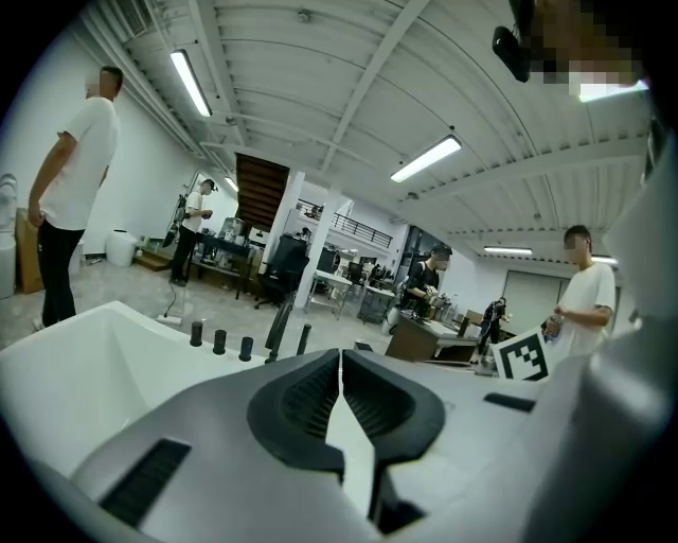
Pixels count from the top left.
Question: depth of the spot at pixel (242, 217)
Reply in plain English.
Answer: 436 centimeters from the camera.

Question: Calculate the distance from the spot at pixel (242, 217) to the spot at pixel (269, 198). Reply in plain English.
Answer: Roughly 123 centimeters in a straight line.

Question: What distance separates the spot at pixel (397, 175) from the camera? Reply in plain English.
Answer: 211 centimeters from the camera.

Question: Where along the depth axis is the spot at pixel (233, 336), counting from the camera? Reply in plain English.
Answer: It's roughly 145 centimeters from the lens.

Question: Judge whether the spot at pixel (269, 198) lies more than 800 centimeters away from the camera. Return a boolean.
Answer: False

